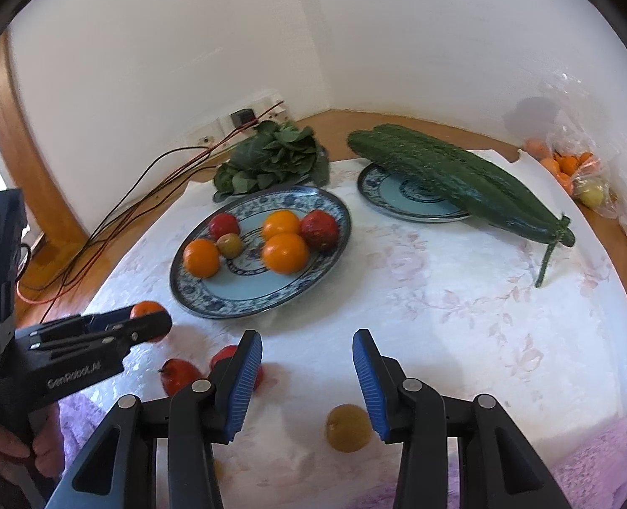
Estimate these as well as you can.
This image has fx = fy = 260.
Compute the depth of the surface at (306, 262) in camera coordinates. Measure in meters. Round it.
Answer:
0.21m.
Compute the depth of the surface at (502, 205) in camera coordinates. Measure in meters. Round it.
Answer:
0.15m.
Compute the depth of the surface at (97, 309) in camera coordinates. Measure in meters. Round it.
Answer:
0.24m.
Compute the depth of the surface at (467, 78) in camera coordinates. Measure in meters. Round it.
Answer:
0.33m.
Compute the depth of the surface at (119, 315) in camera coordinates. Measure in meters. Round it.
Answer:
0.16m.
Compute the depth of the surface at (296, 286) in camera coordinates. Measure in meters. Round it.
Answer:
0.19m.
